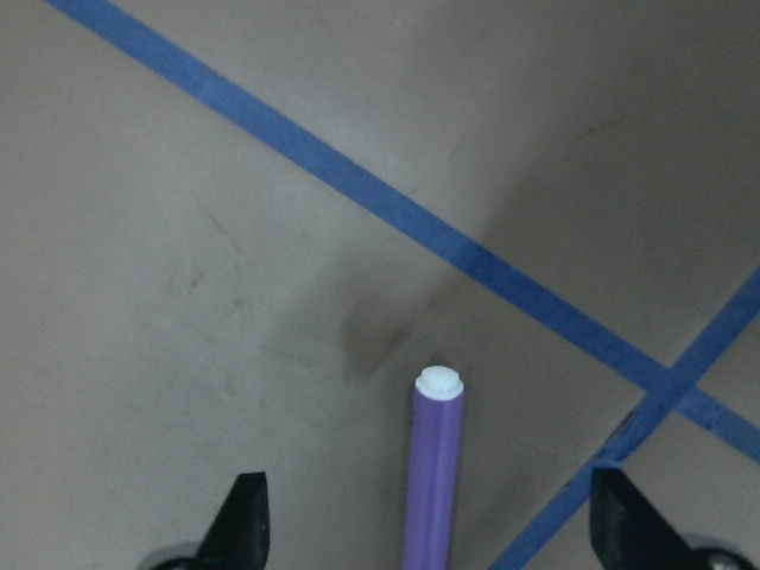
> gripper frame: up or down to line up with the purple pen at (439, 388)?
up
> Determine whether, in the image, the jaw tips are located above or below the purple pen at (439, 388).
Below.
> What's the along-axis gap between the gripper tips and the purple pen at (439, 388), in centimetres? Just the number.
1.6
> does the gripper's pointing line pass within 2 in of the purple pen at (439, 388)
Yes.
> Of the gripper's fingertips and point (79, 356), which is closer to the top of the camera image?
Point (79, 356).
